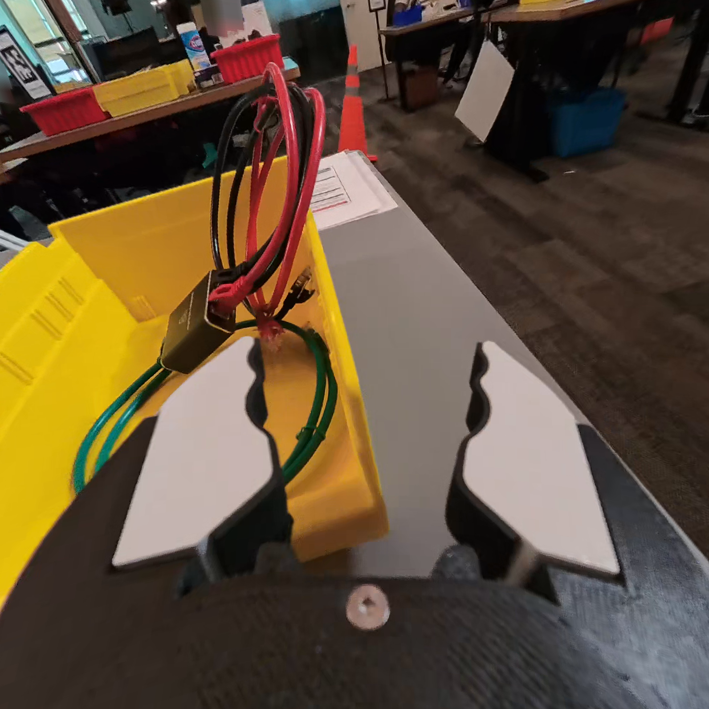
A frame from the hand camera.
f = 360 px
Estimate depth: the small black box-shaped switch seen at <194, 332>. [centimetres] 24 centimetres.
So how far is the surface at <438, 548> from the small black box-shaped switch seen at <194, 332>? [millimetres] 192 millimetres.
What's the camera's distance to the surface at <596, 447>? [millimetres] 80 millimetres.
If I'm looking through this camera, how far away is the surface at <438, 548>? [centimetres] 16 centimetres.
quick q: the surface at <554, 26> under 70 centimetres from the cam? No.
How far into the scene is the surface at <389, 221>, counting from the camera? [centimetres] 41 centimetres.
